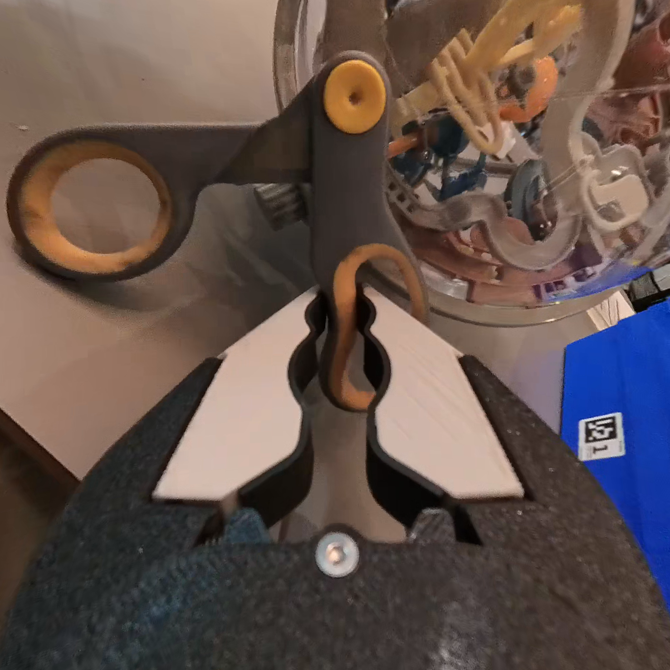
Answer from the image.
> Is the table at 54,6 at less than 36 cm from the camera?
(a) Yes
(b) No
(a) Yes
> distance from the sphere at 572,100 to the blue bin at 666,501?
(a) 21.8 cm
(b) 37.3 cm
(a) 21.8 cm
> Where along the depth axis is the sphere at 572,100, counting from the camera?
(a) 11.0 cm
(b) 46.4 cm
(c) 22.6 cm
(a) 11.0 cm
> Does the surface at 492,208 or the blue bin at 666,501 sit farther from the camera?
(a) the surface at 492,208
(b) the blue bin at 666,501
(b) the blue bin at 666,501
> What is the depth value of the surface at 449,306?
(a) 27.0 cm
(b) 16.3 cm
(b) 16.3 cm
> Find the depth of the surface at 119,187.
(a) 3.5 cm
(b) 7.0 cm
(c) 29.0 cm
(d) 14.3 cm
(d) 14.3 cm
